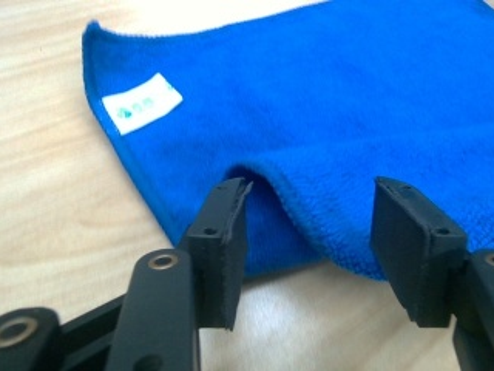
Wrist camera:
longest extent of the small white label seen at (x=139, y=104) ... 3.5 centimetres.
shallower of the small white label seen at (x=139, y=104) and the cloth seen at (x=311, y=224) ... The cloth.
